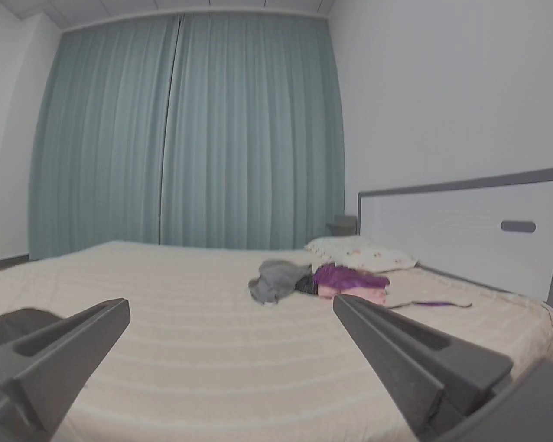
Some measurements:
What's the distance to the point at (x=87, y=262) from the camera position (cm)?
approximately 90.7 centimeters
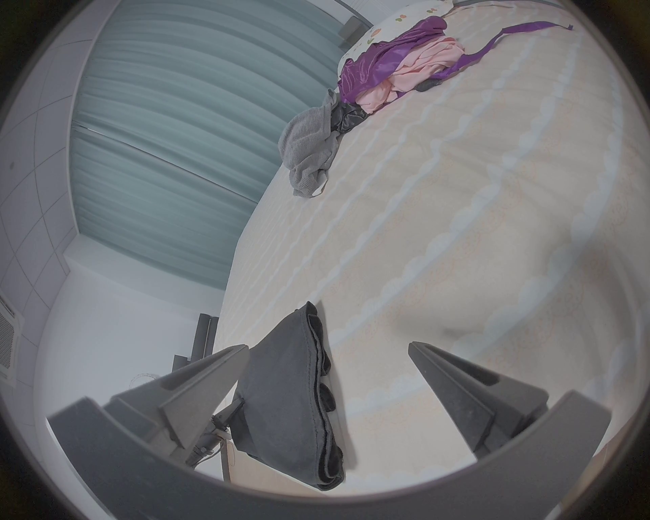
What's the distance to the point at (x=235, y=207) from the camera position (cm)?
approximately 161.5 centimeters
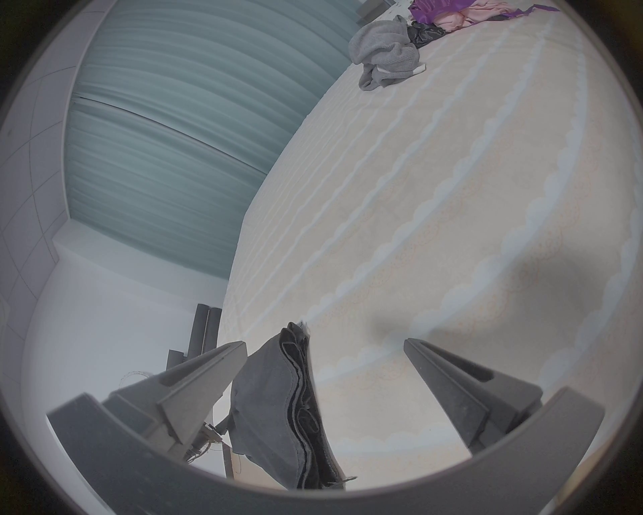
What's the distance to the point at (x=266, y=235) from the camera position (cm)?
approximately 52.4 centimeters
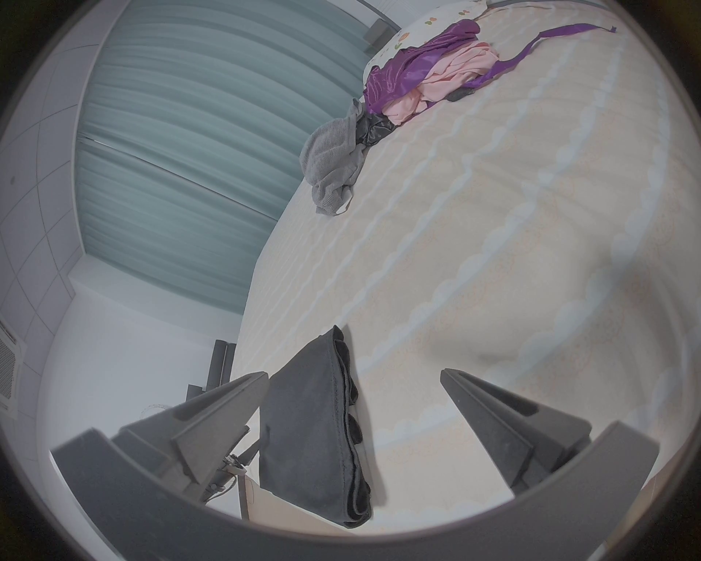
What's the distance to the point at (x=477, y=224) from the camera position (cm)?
approximately 13.8 centimeters
